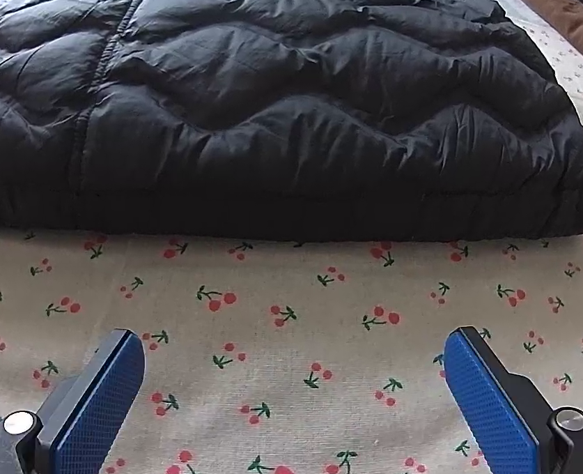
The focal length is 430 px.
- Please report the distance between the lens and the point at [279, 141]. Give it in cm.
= 18.8
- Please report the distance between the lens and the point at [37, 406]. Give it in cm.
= 15.6
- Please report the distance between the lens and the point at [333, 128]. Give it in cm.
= 19.2
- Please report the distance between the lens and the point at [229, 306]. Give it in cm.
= 19.8
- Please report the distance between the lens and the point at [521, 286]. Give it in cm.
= 21.7
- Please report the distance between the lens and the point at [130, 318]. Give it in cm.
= 18.9
